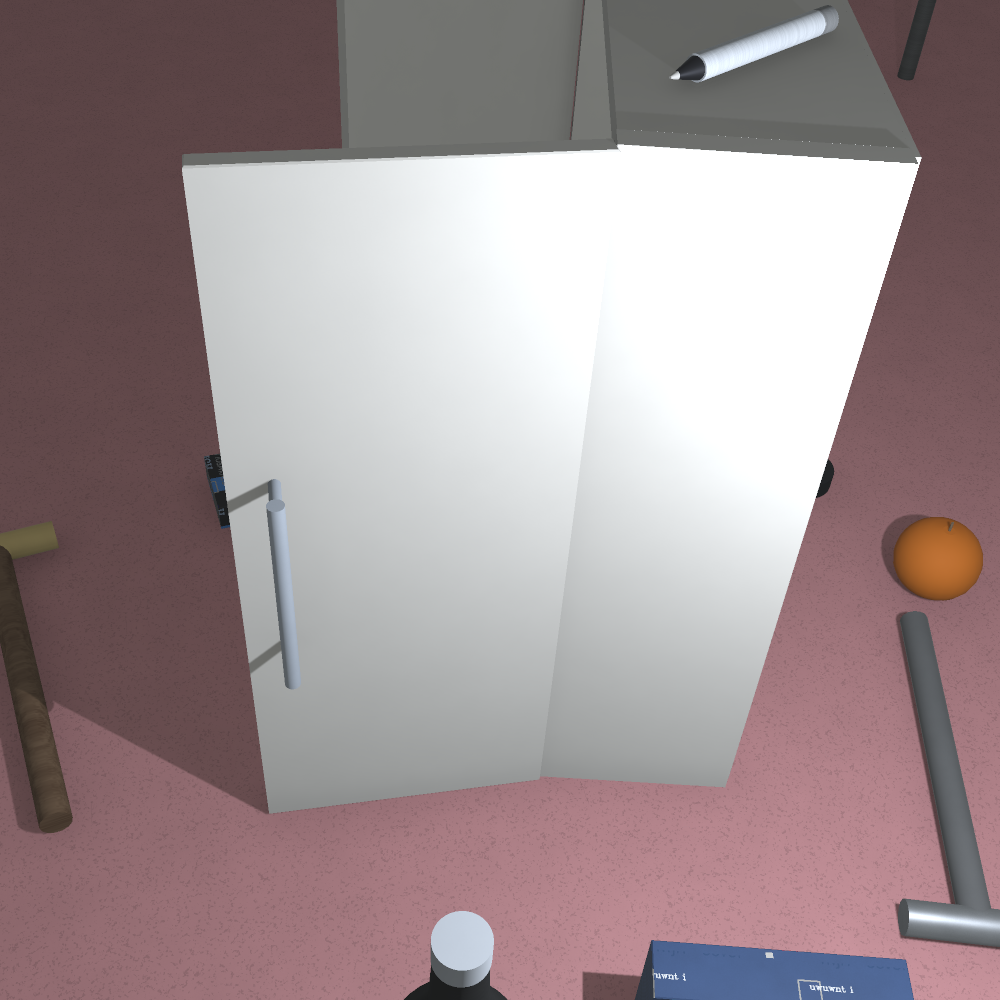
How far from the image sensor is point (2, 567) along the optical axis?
1110 millimetres

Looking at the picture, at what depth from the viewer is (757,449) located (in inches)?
29.91

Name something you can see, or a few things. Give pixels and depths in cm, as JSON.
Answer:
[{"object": "hammer", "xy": [951, 810], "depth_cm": 97.3}]

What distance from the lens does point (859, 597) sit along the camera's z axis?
1174 millimetres

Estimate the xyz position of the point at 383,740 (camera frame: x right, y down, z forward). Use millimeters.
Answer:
(-89, 183, 924)

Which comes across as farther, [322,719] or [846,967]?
[322,719]

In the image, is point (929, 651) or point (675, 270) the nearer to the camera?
point (675, 270)

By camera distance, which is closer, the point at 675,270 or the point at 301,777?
the point at 675,270

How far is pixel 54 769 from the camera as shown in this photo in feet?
3.144

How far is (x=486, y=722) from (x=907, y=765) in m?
0.374

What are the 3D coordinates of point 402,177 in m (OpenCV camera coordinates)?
(-0.049, -0.162, 0.610)

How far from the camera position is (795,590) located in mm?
1177

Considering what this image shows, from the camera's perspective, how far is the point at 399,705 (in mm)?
899

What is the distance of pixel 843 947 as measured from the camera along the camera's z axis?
0.907m

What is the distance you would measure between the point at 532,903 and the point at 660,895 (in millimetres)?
99

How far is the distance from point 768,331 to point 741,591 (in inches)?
8.59

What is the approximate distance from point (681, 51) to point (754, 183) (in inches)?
5.15

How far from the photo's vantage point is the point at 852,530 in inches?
48.96
